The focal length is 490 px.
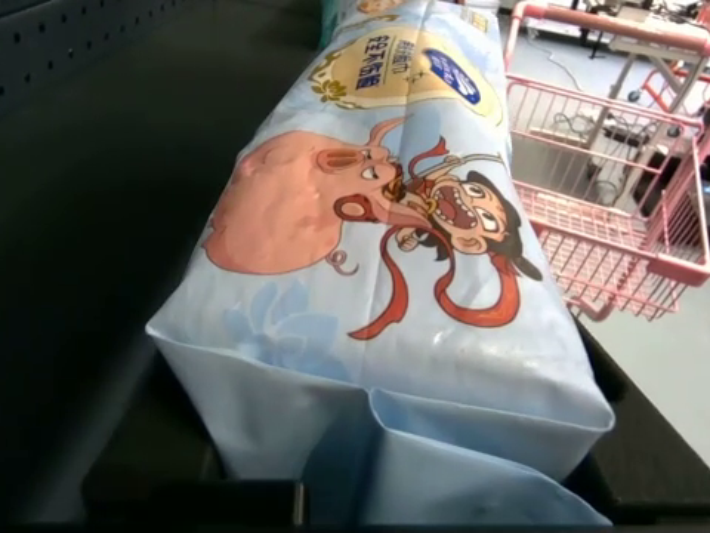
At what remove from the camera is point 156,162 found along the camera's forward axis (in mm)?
302

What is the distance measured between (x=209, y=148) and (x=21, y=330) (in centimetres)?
17.3

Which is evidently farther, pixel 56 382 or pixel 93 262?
pixel 93 262

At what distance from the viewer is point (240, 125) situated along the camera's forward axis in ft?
1.184

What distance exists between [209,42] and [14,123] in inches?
8.81

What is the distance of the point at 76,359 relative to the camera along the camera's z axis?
0.194 meters

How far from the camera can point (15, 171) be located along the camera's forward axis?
0.261 metres

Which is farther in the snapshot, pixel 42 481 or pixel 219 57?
pixel 219 57

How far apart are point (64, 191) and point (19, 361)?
111 millimetres

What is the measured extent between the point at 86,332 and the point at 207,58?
31.2 centimetres

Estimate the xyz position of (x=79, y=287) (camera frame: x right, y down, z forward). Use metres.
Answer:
(-0.127, 0.010, 0.219)

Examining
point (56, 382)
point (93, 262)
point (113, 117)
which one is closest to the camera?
point (56, 382)

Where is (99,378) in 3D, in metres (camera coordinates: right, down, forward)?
(-0.102, 0.045, 0.190)

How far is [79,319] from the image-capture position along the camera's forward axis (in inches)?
8.16

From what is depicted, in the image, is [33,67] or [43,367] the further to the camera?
[33,67]

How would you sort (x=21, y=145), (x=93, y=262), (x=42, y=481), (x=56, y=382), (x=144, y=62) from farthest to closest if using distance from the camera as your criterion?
(x=144, y=62) > (x=21, y=145) > (x=93, y=262) > (x=56, y=382) > (x=42, y=481)

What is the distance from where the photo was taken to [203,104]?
1.216 ft

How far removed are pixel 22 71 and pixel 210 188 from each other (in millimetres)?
144

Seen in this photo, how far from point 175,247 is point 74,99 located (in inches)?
6.28

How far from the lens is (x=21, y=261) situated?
8.70 inches

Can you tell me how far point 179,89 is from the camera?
37.8 centimetres

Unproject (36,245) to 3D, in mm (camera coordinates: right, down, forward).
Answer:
(-154, -10, 230)

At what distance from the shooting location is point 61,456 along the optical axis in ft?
0.543
